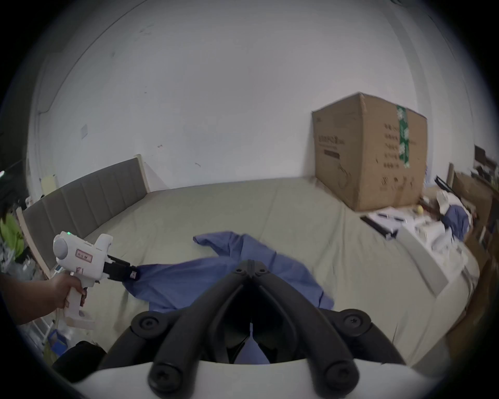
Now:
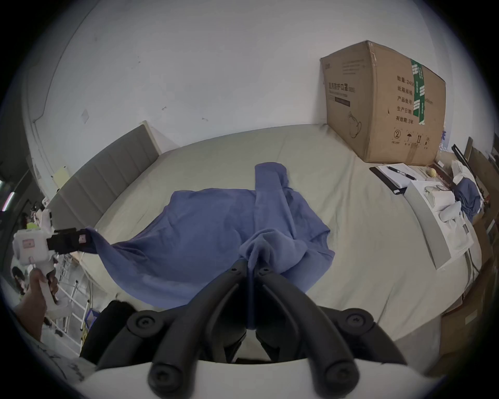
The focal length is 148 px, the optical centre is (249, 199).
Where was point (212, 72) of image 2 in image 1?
[211, 118]
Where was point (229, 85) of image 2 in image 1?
[225, 133]
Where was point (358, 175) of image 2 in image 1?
[350, 225]
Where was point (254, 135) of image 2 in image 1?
[245, 186]
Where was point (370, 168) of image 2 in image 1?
[361, 218]
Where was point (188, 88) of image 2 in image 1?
[186, 130]
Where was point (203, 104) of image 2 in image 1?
[197, 148]
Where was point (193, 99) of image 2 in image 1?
[189, 143]
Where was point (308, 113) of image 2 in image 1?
[297, 165]
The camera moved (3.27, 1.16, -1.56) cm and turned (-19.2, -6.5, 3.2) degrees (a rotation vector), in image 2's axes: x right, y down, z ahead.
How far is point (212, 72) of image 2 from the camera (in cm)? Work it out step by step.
In image 1: (211, 118)
Lens distortion: too large to triangulate
Depth by eye ≈ 77.3 cm
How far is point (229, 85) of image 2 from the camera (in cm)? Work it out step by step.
In image 1: (225, 133)
Lens distortion: too large to triangulate
Depth by eye ≈ 83.6 cm
